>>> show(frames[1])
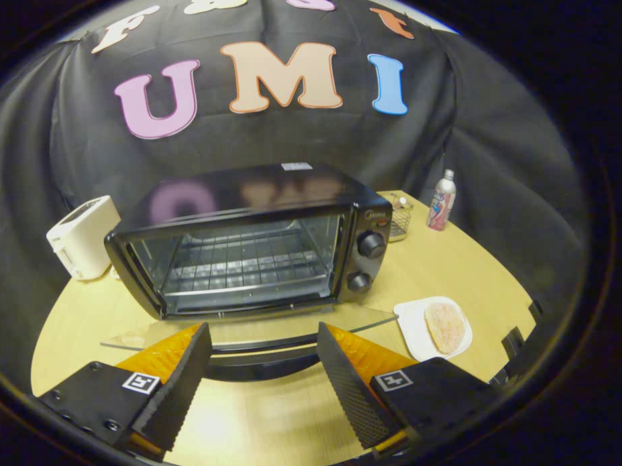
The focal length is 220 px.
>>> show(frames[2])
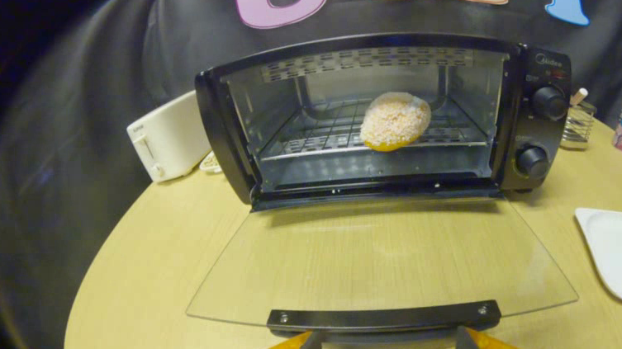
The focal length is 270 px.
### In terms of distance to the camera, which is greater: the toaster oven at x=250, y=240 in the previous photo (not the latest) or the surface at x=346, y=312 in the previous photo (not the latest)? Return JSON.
{"answer": "toaster oven at x=250, y=240 in the previous photo (not the latest)"}

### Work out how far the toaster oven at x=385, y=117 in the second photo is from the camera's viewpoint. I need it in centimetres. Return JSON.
{"answer_cm": 22.7}

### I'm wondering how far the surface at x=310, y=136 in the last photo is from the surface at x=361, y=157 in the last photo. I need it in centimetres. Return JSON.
{"answer_cm": 9.7}

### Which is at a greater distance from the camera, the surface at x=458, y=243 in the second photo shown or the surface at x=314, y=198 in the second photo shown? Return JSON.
{"answer": "surface at x=314, y=198 in the second photo shown"}

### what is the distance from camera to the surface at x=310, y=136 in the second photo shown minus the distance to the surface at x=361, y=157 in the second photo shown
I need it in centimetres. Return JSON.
{"answer_cm": 7.2}

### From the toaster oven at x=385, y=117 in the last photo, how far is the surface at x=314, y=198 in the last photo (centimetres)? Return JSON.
{"answer_cm": 11.6}

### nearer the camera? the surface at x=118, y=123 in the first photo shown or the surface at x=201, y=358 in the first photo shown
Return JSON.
{"answer": "surface at x=201, y=358 in the first photo shown"}

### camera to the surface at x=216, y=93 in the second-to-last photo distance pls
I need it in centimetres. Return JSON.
{"answer_cm": 46.8}

